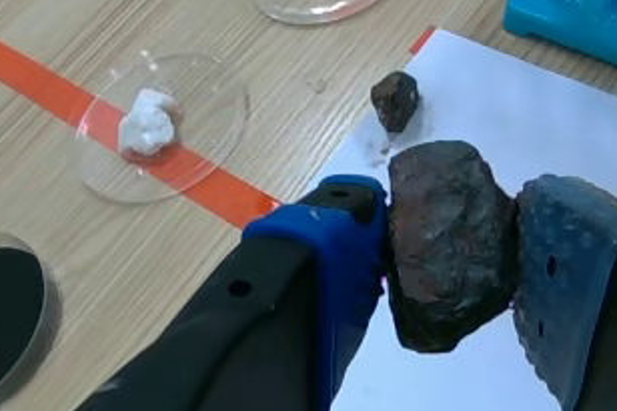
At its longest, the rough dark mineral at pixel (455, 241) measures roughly 37 mm.
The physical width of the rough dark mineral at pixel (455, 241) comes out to 22 mm.
